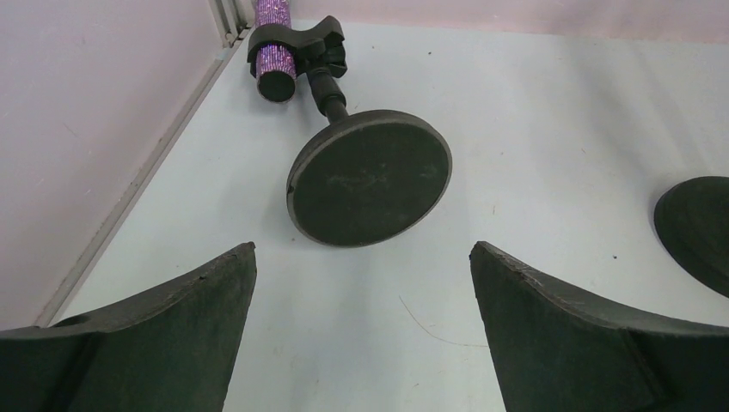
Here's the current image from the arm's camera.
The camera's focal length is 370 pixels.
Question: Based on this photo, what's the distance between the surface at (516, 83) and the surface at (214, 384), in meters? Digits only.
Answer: 0.409

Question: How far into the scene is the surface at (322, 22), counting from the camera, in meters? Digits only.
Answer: 0.372

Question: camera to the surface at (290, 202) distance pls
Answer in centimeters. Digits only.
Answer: 23.1

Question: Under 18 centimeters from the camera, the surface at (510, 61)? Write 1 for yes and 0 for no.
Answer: 0

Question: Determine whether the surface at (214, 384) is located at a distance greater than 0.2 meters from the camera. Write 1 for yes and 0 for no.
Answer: 0

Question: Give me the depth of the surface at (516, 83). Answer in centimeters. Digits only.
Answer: 40.5

